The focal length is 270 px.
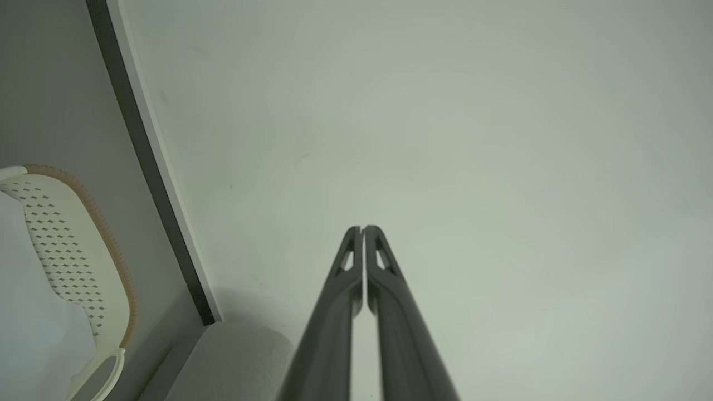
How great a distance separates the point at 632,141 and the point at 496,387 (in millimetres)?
915

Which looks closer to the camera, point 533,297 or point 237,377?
point 237,377

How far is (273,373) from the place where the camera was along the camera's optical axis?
61.5 cm

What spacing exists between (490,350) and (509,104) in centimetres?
77.4

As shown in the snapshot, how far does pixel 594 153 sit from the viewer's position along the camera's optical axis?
578 millimetres

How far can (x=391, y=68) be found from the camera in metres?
0.511

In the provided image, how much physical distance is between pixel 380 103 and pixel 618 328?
1.032 metres

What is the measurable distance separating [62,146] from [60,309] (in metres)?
0.269

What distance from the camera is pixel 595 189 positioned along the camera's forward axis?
2.028 ft

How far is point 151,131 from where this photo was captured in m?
0.561

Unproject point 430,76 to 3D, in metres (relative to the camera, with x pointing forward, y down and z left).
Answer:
(0.516, -0.259, -0.140)

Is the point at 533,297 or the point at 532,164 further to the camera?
the point at 533,297

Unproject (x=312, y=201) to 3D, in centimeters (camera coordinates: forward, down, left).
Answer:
(64.8, -2.3, 10.7)

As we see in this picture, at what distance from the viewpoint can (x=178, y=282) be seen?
74.2 cm

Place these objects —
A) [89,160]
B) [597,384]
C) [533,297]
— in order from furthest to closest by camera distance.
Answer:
[597,384] > [533,297] > [89,160]

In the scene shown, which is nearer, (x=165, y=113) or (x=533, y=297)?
(x=165, y=113)

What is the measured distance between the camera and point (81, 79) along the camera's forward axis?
1.511 ft

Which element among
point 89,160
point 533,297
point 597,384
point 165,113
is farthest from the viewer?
point 597,384

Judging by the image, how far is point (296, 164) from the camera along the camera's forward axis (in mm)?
605

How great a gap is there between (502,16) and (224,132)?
57.6 cm

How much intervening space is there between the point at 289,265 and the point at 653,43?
913 mm

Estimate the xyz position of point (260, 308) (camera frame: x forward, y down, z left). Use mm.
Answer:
(823, 295, 295)

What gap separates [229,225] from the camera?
0.683 meters
